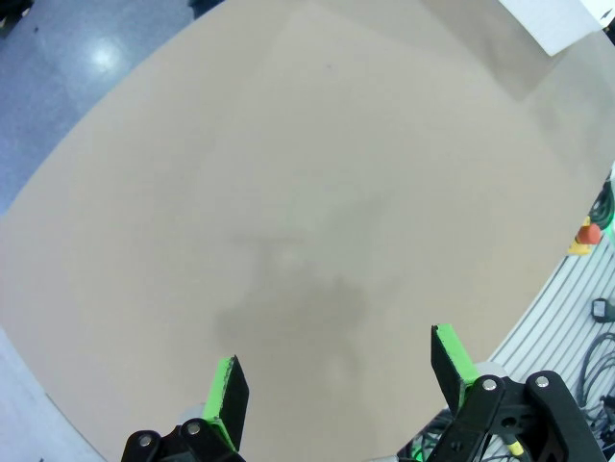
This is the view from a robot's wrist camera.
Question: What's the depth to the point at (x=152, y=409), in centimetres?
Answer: 36.9cm

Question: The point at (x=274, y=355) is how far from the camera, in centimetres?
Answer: 38.6cm

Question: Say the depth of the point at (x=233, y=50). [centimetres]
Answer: 39.8cm

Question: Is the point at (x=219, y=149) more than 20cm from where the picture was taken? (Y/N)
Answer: Y

